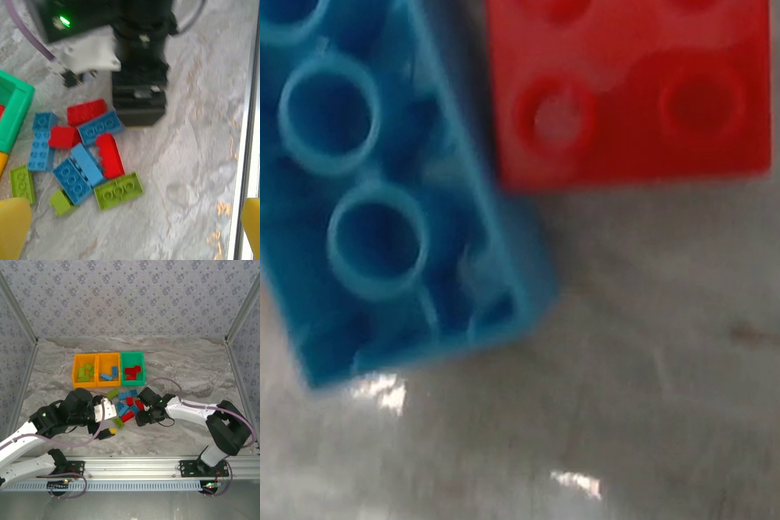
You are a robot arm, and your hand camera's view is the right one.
Point column 400, row 513 further away than the upturned blue brick located at column 338, row 138?
yep

Could you work out the distance between the red brick located at column 620, row 23 and the upturned blue brick located at column 338, row 138? Answer in a sentence.
I'd say 3.7cm.

Can you estimate how far point column 395, row 34 is from point column 701, row 257? Tell me briefly.
About 5.1cm apart.

Tell me by how much point column 576, row 379 is farther from the camera than point column 377, row 99. Tell me briefly.
Roughly 2.4cm farther from the camera.

What is the depth value of the red brick located at column 620, row 23? Tell me briefly.
Somewhere near 7.8cm.

